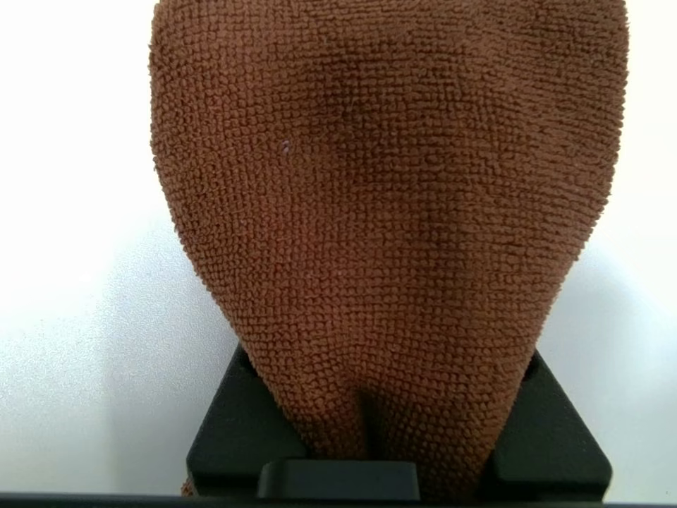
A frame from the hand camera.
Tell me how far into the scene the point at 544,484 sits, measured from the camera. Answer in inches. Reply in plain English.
From where the picture was taken, the point at 544,484 is about 2.5 in away.

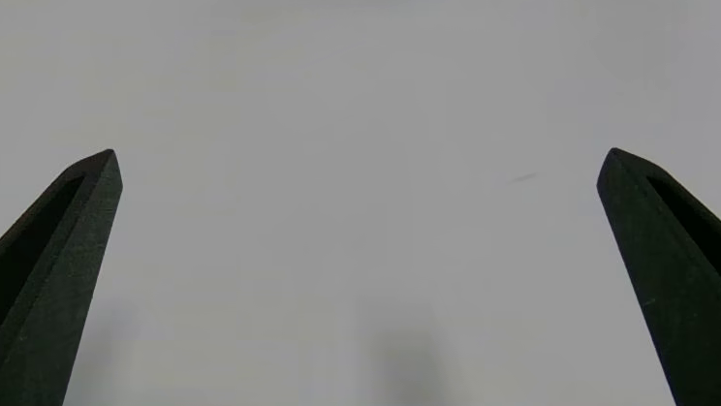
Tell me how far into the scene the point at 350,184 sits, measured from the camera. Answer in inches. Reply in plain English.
From where the picture was taken, the point at 350,184 is about 10.5 in away.

